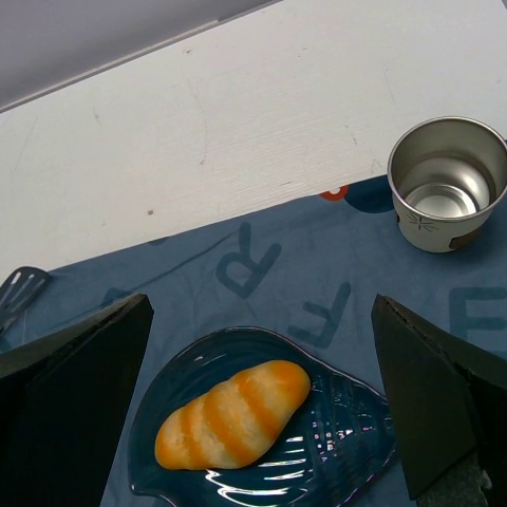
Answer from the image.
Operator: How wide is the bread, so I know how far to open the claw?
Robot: Best guess: 0.062m.
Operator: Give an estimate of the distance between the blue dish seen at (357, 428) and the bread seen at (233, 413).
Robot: I get 0.089m.
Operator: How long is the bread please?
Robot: 0.130m, roughly.
